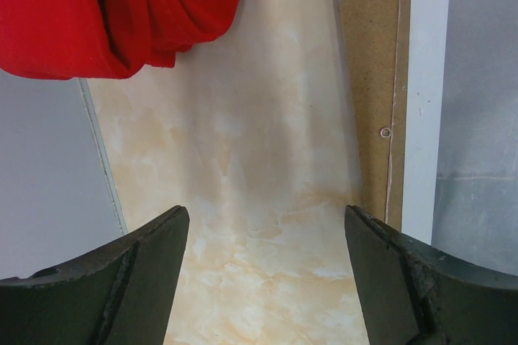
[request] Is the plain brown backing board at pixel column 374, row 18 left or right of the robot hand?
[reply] right
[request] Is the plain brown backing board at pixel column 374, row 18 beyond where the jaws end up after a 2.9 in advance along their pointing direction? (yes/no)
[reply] no
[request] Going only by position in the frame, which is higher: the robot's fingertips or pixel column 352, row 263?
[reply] the robot's fingertips
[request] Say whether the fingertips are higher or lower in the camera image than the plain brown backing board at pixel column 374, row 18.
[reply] lower
